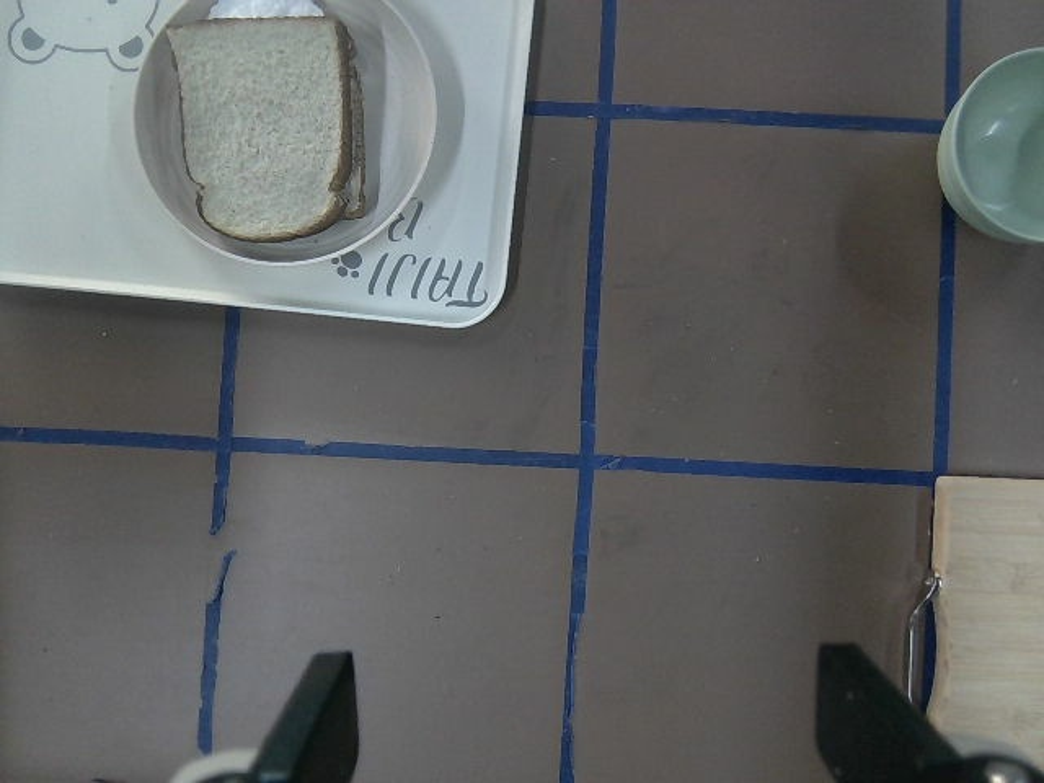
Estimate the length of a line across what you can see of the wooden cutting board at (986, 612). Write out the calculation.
True span ≈ 16.9 cm
Endpoints: (986, 478), (986, 739)
Span in the image = 739 − 478 = 261 px
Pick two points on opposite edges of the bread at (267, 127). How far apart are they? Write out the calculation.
True span ≈ 11.1 cm
Endpoints: (183, 139), (360, 114)
Span in the image = √((360 − 183)² + (139 − 114)²) = 179 px
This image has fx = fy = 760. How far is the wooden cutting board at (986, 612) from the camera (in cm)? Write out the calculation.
Depth = focal length × true span ÷ span in the image = 760 × 16.9 ÷ 261 = 49.2 cm
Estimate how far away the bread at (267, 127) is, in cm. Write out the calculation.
Depth = focal length × true span ÷ span in the image = 760 × 11.1 ÷ 179 = 47.1 cm
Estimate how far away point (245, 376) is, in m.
0.51
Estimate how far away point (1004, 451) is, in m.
0.50
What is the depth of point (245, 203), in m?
0.48
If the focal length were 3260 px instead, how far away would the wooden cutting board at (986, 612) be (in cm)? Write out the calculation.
Depth = focal length × true span ÷ span in the image = 3260 × 16.9 ÷ 261 = 211.1 cm
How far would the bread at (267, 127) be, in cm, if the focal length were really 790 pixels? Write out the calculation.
Depth = focal length × true span ÷ span in the image = 790 × 11.1 ÷ 179 = 49.0 cm
